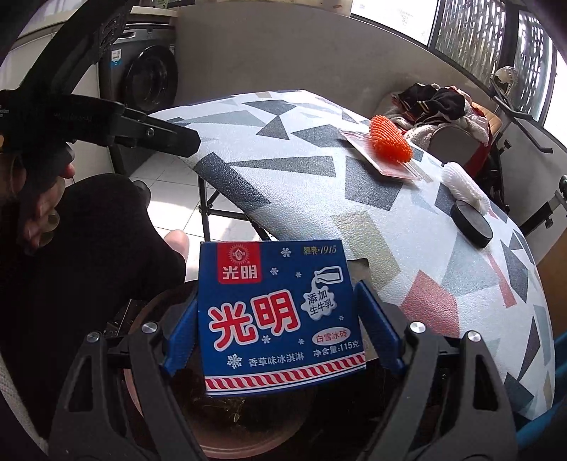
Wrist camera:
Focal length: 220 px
Find the depth of the spot at (245,310). Answer in centimetres. Digits only.
9.8
For the spot at (153,64) and the spot at (220,288), which is farther from the camera?
spot at (153,64)
Does the camera see the spot at (261,195) from a shorter distance than the spot at (170,327)? Reply YES or NO.
NO.
Depth-wise, the spot at (352,175) or the spot at (335,204): which comes first?
spot at (335,204)
